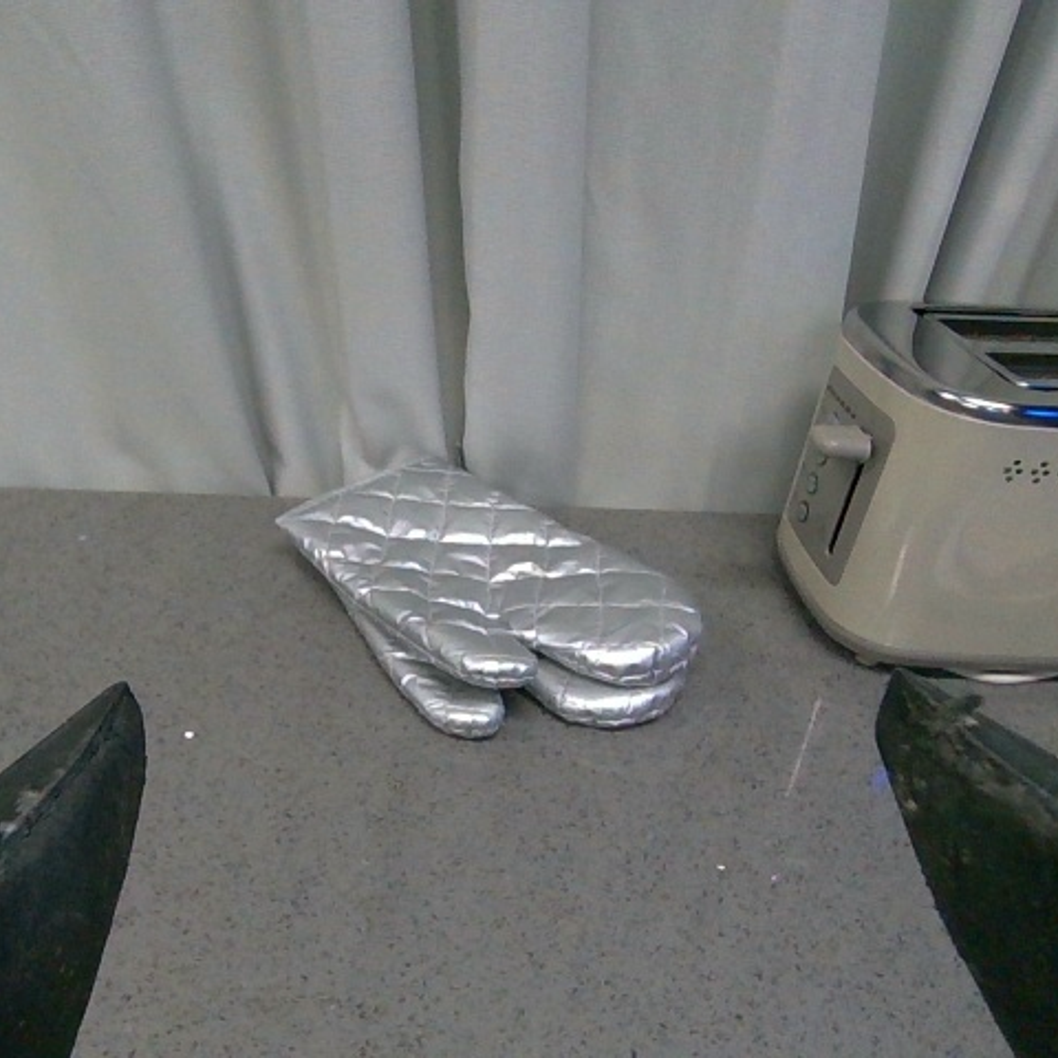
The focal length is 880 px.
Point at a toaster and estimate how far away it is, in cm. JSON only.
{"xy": [951, 530], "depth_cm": 47.0}
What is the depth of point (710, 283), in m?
0.593
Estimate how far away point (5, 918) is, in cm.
7.1
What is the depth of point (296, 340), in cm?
63.4
